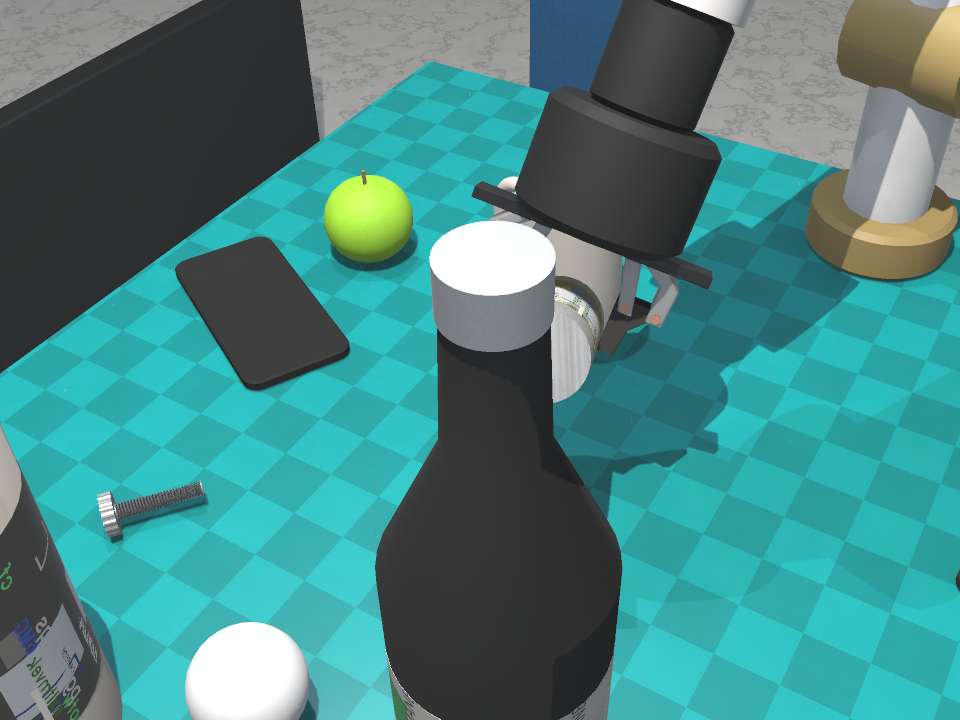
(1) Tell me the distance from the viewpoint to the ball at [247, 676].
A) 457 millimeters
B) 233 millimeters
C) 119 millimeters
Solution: A
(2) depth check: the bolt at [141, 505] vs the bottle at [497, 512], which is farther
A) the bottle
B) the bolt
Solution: B
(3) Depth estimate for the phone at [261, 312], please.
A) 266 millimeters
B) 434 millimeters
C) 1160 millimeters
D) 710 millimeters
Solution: D
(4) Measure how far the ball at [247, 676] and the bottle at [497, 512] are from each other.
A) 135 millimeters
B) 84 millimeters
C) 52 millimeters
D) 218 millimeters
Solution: D
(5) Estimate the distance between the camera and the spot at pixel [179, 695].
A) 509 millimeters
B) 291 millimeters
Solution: A
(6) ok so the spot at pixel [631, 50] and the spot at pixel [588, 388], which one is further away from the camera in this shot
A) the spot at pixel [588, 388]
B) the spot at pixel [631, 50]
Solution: A
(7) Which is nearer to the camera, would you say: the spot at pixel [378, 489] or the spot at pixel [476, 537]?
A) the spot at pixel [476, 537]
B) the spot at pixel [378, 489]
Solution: A
